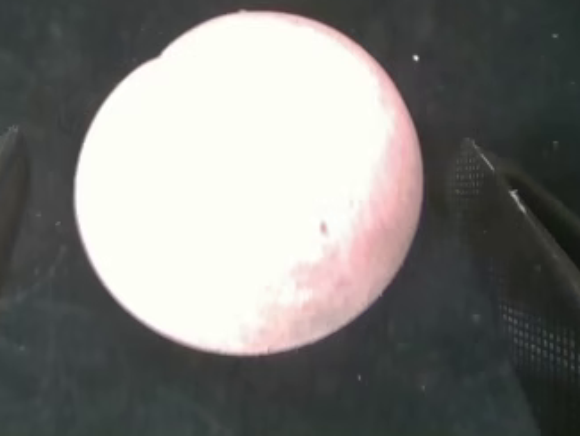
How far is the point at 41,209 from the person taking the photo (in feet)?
0.472

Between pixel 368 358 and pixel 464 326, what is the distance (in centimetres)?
2.6

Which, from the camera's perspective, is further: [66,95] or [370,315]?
[370,315]

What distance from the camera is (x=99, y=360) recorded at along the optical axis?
16.3 cm

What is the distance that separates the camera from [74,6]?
4.88 inches

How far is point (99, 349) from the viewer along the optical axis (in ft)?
0.530

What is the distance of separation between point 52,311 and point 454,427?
118 mm

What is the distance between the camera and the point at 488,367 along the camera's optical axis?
168 millimetres

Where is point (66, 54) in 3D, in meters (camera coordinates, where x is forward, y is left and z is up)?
(0.128, 0.052, 0.038)

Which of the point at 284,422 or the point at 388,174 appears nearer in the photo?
the point at 388,174

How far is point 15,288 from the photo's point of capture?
0.500ft

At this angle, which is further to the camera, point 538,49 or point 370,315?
point 370,315

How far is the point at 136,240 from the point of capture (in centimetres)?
10.4

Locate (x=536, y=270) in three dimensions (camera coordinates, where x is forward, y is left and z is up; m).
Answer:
(0.103, -0.039, -0.008)

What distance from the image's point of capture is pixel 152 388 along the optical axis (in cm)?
16.7

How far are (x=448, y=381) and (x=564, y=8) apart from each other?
0.098 m
